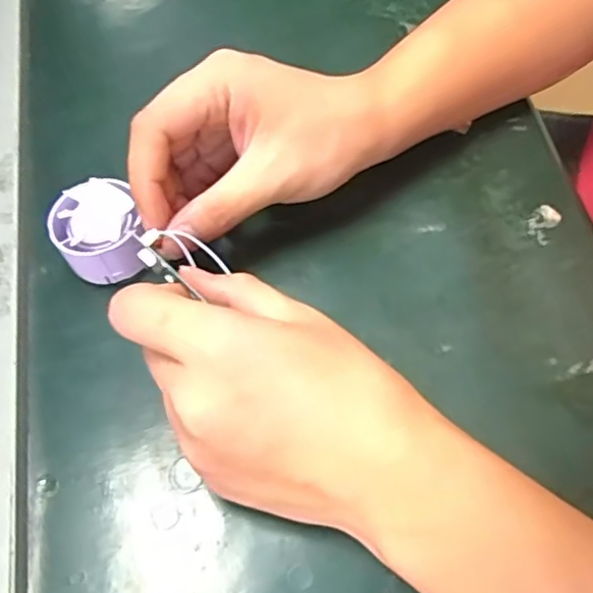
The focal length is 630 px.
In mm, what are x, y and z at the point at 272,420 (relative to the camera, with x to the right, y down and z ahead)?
(-8, 43, 220)

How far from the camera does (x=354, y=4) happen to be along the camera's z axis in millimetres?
420

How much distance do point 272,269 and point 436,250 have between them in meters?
0.09

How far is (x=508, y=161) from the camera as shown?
0.36 meters

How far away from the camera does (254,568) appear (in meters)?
0.26

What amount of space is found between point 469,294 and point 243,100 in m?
0.15

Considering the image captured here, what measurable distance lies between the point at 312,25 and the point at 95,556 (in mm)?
334

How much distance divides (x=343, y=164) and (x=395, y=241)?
5.5 cm

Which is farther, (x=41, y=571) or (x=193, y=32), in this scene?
(x=193, y=32)

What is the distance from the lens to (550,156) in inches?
14.53

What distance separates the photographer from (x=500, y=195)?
1.146 feet

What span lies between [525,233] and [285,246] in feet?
0.42

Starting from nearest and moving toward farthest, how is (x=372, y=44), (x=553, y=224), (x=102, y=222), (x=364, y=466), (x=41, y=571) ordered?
(x=364, y=466) < (x=41, y=571) < (x=102, y=222) < (x=553, y=224) < (x=372, y=44)

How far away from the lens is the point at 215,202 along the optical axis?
11.34 inches

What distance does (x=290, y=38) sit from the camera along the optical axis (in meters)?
0.41

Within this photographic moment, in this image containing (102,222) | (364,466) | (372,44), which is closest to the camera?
(364,466)

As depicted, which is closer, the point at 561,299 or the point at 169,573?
the point at 169,573

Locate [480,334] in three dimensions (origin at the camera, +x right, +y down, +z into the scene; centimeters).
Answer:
(9.0, 1.9, 31.1)

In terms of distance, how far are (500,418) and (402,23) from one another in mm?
267

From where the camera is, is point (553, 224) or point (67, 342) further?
point (553, 224)

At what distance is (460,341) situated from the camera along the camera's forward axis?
12.15 inches

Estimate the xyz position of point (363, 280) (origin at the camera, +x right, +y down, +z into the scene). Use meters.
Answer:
(0.034, -0.008, 0.323)

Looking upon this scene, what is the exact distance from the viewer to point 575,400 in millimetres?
294
